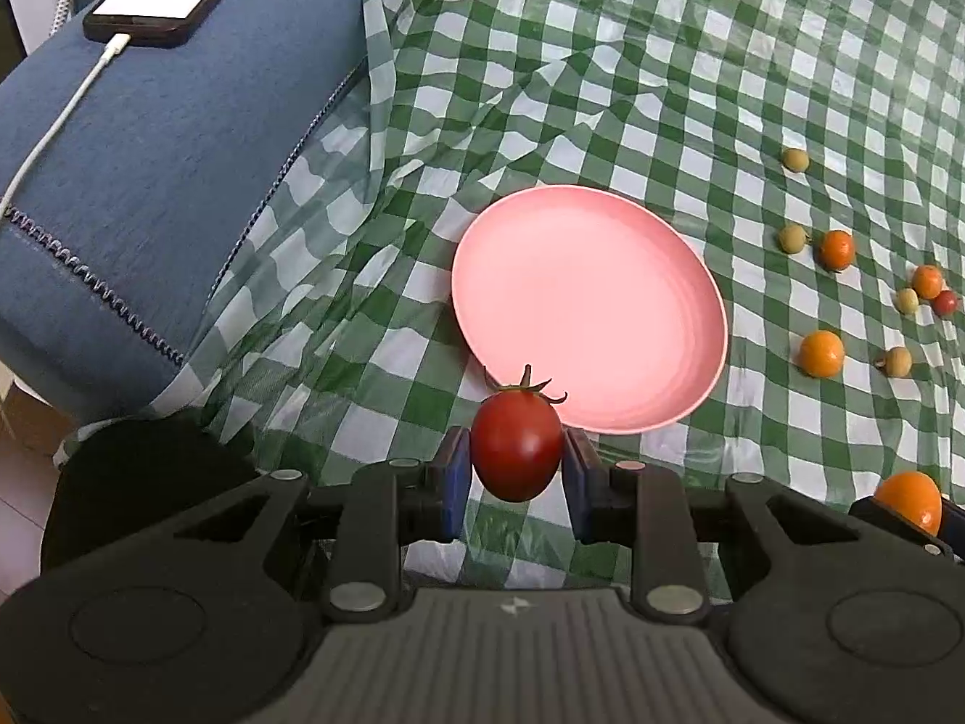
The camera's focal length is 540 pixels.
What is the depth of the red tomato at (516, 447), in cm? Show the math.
Real span ≈ 3.1 cm
Endpoints: (516, 388), (516, 501)
Apparent span = 501 - 388 = 113 px
Depth = focal length × real span / apparent span = 540 × 3.1 / 113 = 14.8 cm
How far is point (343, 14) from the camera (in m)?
0.35
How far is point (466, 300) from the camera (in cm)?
34.3
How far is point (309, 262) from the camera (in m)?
0.33
